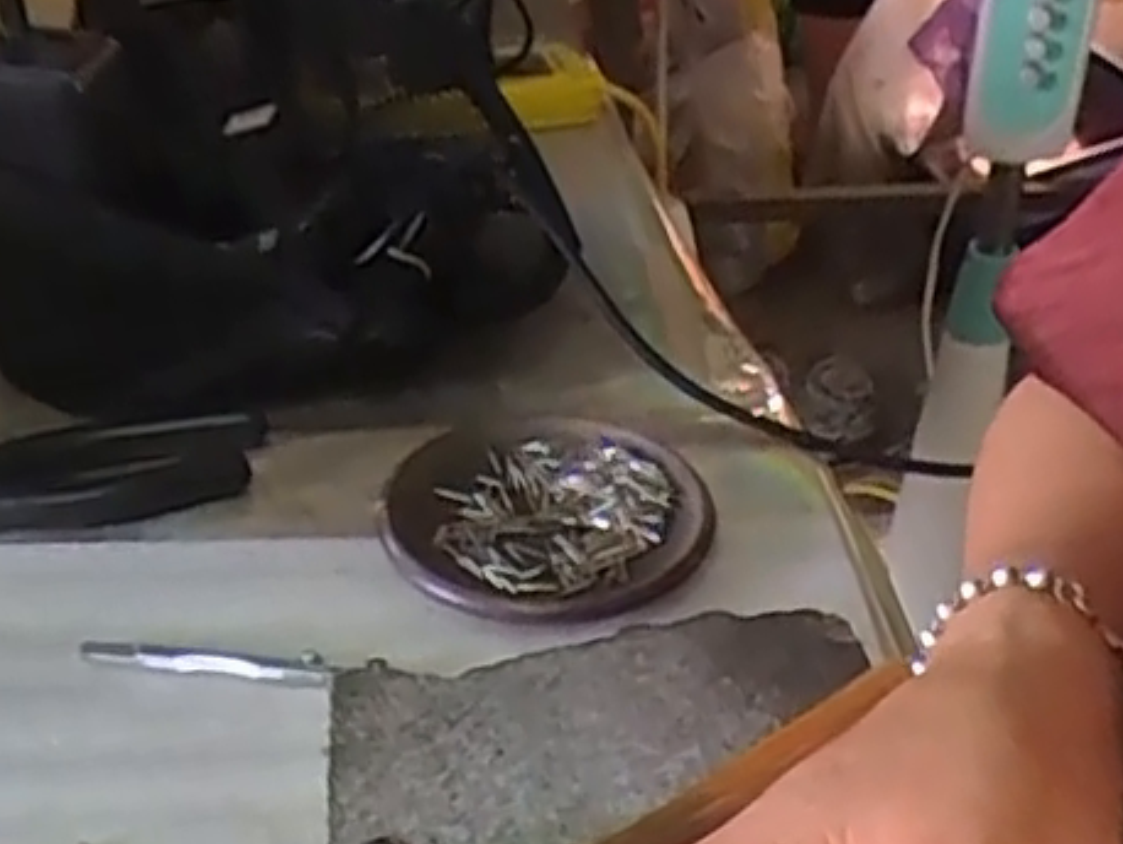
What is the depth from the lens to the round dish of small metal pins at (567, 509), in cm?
48.6
